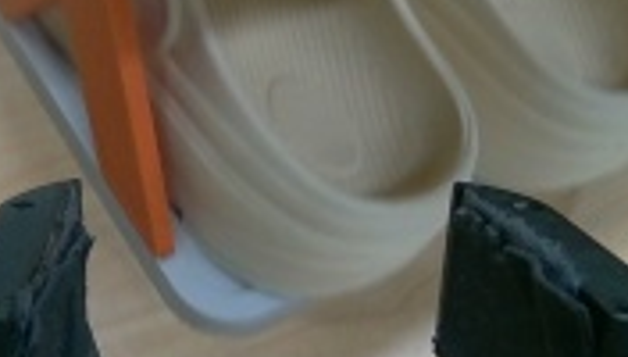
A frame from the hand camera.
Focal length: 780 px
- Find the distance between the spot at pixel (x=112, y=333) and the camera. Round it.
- 23 cm
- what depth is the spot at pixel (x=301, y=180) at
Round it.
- 21 cm
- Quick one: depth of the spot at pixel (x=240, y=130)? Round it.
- 22 cm
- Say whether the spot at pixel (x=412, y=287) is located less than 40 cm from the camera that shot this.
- yes
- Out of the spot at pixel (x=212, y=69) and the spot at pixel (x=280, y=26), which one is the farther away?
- the spot at pixel (x=280, y=26)
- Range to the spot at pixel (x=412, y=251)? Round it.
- 24 cm
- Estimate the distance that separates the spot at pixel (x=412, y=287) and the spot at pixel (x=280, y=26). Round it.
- 10 cm
